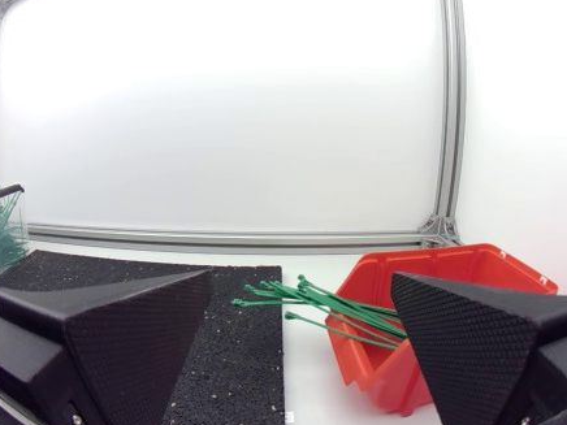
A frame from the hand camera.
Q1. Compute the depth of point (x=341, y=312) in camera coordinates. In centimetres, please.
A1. About 30.4cm.

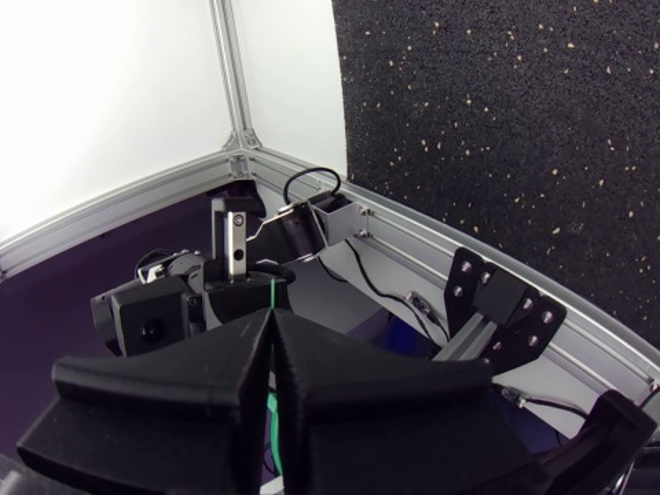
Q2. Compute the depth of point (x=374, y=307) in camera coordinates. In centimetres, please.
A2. About 172.1cm.

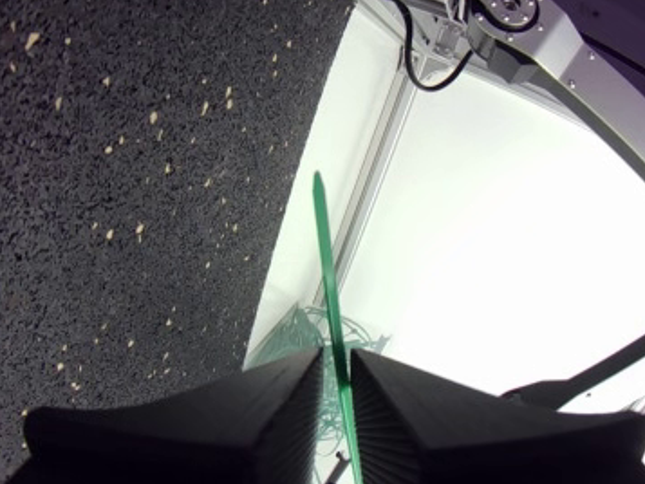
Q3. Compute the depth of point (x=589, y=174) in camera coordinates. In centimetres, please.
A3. About 60.0cm.

